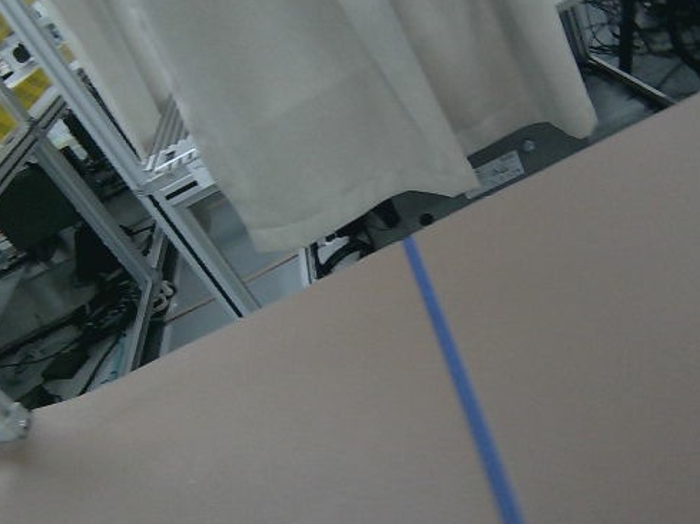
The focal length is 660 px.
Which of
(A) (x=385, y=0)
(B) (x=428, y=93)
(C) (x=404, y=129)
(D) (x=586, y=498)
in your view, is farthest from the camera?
(C) (x=404, y=129)

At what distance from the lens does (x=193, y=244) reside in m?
1.205

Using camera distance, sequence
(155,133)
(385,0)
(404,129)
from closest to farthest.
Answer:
(385,0) < (404,129) < (155,133)

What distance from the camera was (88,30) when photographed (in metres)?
1.226

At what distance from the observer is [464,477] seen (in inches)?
14.42

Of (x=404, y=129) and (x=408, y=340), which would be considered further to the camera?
(x=404, y=129)

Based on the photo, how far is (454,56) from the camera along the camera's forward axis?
3.513 feet

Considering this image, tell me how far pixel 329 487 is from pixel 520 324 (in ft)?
0.523

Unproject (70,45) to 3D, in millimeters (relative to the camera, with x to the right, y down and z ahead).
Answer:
(-494, -385, 1184)

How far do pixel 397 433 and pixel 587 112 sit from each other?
0.808m

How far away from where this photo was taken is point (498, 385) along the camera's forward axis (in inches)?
15.92

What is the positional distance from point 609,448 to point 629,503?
3.2 cm

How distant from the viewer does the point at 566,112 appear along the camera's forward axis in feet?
3.458

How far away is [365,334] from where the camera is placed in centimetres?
50.2

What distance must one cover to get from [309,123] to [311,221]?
0.596 ft

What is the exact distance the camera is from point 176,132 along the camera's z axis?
1313 millimetres

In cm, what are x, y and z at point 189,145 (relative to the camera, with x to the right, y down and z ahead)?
(-28.8, -21.0, 120.0)

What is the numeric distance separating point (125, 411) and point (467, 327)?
30.6cm

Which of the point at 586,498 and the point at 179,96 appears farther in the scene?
the point at 179,96

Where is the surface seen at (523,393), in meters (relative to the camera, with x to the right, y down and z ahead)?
(0.102, 0.077, 0.392)

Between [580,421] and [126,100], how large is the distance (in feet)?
3.823

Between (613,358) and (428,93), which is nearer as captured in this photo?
(613,358)

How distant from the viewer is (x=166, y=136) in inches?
51.87
